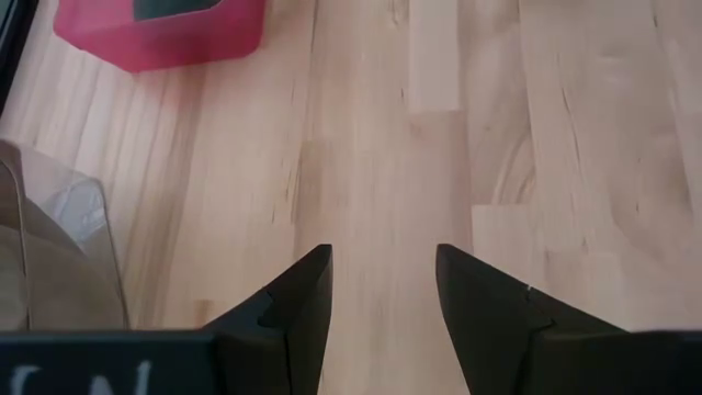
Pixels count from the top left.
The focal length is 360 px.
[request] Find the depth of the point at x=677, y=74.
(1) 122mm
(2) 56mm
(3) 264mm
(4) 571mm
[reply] 3
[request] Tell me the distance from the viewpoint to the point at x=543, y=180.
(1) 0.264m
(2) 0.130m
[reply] 1
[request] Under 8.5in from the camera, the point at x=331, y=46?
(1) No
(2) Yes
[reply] 1
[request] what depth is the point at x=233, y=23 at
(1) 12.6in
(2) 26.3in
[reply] 1
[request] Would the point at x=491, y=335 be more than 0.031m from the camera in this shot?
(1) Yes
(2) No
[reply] 1
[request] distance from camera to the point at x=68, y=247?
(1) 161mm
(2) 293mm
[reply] 2
